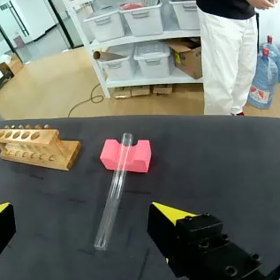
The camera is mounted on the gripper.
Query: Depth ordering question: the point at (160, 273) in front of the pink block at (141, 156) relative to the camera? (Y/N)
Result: Y
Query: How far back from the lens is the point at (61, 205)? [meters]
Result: About 0.300 meters
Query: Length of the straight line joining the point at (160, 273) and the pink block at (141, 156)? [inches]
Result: About 7.1 inches
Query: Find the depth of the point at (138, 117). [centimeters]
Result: About 41.8 centimeters
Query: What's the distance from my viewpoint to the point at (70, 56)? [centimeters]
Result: About 287.2 centimeters
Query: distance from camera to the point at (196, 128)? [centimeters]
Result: About 36.8 centimeters
